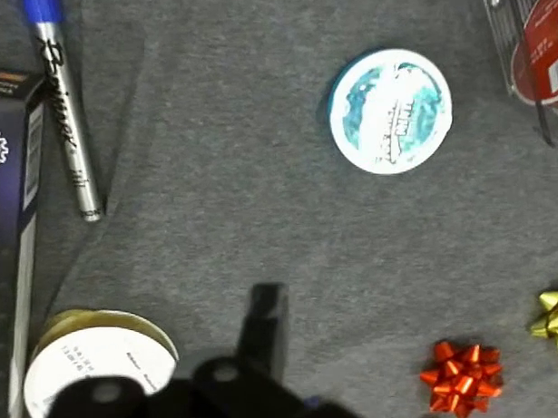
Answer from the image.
What's the z-distance of the point at x=390, y=0 from the camera (mm)? No need to be exact. Answer: 410 mm.
How far is the point at x=482, y=303 from me, looking through this camera (mm)? No need to be exact. Answer: 496 mm.
Could you estimate how far the point at x=35, y=185 is from the camera (mm)? No need to be exact. Answer: 406 mm.
Distance of the point at x=55, y=383 from the lens (mm)? No need to be exact. Answer: 454 mm.
From the camera, how far is the point at x=86, y=20 (mm)? No need to be exact. Answer: 396 mm.
